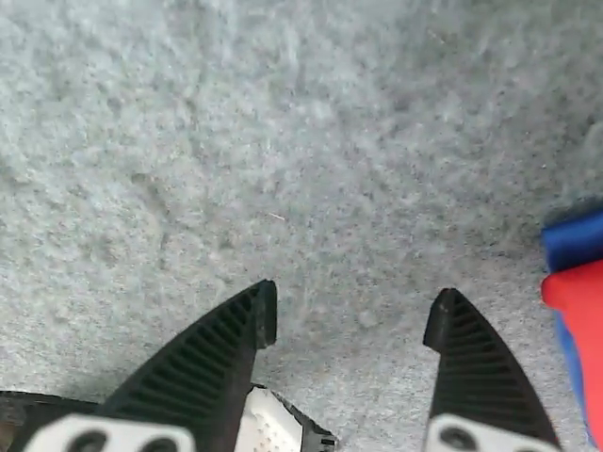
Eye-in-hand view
camera depth of the point at 204,405: 87 mm
the point at 513,350 camera distance: 223 mm
the point at 92,317 z-depth: 237 mm
the point at 415,164 z distance from camera: 165 mm
the point at 329,45 depth from viewpoint: 142 mm
estimated depth of the point at 268,52: 145 mm
distance from camera to the point at 405,153: 163 mm
